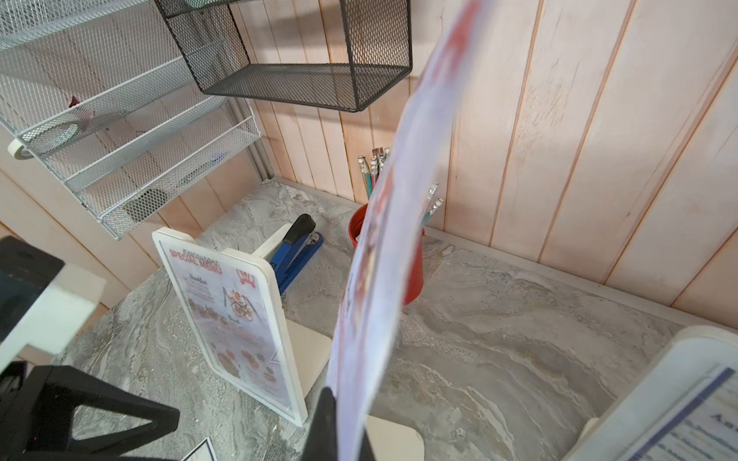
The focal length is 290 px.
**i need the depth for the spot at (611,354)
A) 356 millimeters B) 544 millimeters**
A)

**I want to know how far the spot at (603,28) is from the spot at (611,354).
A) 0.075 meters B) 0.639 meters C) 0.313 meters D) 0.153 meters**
C)

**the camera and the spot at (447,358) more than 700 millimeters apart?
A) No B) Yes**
A)

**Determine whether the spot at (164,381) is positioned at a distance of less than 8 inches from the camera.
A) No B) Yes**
A)

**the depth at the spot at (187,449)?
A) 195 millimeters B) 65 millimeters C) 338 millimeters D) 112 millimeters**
C)

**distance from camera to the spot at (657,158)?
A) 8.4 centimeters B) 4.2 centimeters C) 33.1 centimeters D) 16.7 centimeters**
C)

